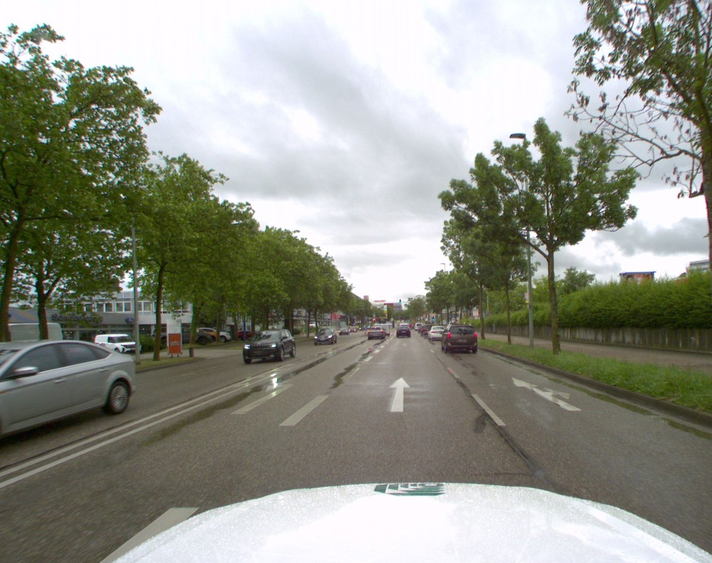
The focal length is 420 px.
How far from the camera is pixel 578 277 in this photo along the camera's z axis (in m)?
29.9

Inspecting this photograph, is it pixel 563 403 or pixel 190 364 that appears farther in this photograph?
pixel 190 364

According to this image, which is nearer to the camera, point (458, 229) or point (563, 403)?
point (563, 403)

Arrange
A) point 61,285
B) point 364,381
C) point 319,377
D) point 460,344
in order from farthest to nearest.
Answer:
point 61,285, point 460,344, point 319,377, point 364,381

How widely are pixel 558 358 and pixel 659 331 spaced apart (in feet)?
25.4

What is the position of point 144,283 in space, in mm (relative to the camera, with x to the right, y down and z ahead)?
(-18884, 365, 41166)

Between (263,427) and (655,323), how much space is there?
60.9ft

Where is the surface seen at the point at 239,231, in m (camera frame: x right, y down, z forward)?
(-6.12, -2.61, 24.14)

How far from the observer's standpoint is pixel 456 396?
28.9 ft

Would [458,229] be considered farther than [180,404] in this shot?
Yes

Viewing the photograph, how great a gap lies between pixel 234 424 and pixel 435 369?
8721 millimetres

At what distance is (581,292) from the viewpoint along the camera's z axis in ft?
84.0

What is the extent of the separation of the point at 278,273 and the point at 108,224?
23.4m

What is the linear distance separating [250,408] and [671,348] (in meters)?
17.7

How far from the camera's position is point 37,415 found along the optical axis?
21.9ft

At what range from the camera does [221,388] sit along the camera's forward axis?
37.4 feet

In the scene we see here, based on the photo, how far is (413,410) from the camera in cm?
746

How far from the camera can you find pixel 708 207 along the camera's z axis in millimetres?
6961

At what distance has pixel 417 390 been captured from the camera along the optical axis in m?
9.78

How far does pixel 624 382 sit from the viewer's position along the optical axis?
8750 mm

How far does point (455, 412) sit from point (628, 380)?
4544mm

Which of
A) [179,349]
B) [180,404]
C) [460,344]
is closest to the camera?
[180,404]

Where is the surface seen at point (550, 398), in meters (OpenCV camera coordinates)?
(4.08, 2.39, 8.28)
